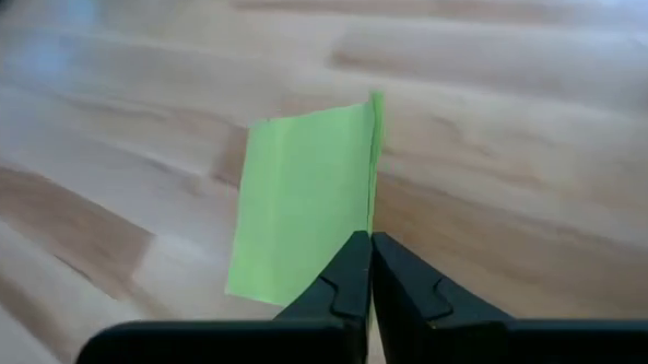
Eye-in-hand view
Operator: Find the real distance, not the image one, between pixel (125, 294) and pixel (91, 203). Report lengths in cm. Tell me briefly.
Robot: Between pixel (125, 294) and pixel (91, 203), the distance is 8.3 cm.
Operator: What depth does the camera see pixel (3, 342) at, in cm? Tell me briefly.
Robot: Looking through the camera, pixel (3, 342) is about 24.0 cm away.
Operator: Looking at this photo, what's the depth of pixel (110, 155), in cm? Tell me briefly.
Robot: The distance between the lens and pixel (110, 155) is 27.3 cm.
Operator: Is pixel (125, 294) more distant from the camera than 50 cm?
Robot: No
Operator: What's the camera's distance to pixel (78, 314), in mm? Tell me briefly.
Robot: Looking through the camera, pixel (78, 314) is about 224 mm away.
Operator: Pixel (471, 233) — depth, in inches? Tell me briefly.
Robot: From the viewpoint of this photo, pixel (471, 233) is 6.0 in away.
